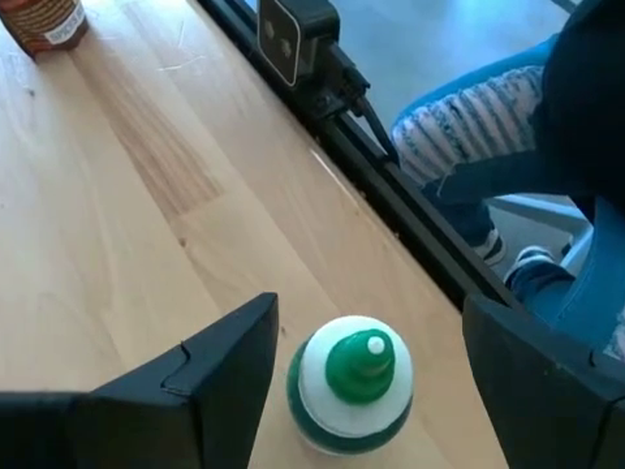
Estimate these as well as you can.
If the arm is centered on the green-tipped white cap seen at (353,378) and needs to be centered on the brown jar seen at (41,20), does it move left or right in the camera view?
Answer:
Left
In 'the green-tipped white cap seen at (353,378) is ___ the camera than the brown jar seen at (41,20)', which phrase, farther from or closer to, would make the sentence wrong?
Answer:
Farther from
To find the green-tipped white cap seen at (353,378) in the image after spotting the brown jar seen at (41,20), should I look right or left?
Answer:
Right
